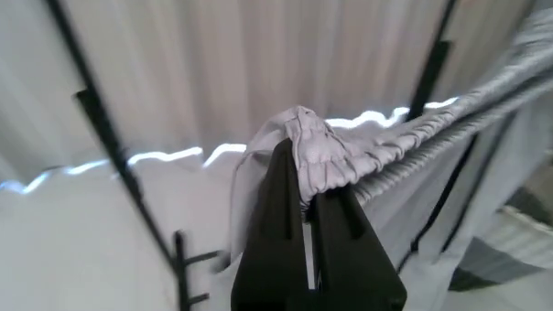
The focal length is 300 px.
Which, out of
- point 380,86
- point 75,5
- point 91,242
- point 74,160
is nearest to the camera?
point 75,5

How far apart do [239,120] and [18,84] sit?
840mm

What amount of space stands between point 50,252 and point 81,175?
1.274 ft

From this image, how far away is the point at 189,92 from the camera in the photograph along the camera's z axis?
1.24m

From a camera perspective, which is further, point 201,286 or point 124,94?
point 124,94

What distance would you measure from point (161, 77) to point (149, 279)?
0.76 m

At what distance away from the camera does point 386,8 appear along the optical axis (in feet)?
4.13

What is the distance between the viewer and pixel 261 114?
1443 millimetres

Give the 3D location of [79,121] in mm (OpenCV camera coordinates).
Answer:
(-794, -138, 1176)

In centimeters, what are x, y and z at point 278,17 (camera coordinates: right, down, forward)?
(1.0, -54.3, 116.1)

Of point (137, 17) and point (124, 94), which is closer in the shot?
point (137, 17)

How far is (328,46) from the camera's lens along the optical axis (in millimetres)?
1271

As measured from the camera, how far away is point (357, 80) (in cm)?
145.9

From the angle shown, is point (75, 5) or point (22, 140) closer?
point (75, 5)

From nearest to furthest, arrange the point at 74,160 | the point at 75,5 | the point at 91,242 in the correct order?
1. the point at 75,5
2. the point at 91,242
3. the point at 74,160

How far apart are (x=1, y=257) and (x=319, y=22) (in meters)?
1.50

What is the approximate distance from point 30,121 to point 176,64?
23.75 inches

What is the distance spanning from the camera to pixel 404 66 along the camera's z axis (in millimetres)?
1479

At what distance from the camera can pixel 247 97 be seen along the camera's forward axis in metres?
1.35

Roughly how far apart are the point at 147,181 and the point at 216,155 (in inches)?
13.25

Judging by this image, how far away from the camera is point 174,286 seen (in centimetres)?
99.7

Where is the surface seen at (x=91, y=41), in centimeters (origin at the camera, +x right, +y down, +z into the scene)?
(-65.3, -40.2, 102.8)

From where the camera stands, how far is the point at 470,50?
1.53 m
